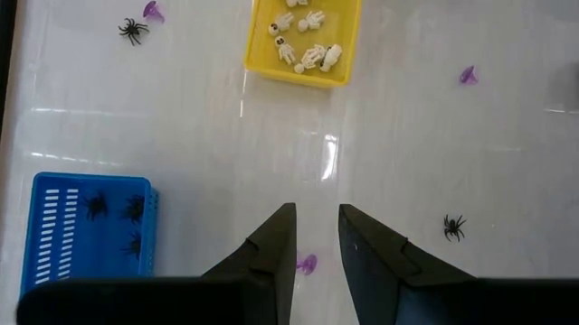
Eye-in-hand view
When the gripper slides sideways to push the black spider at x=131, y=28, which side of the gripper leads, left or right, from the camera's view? Left.
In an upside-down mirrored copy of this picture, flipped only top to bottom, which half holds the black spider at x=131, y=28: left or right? Left.
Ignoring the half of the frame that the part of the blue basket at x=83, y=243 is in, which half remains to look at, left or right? Right.
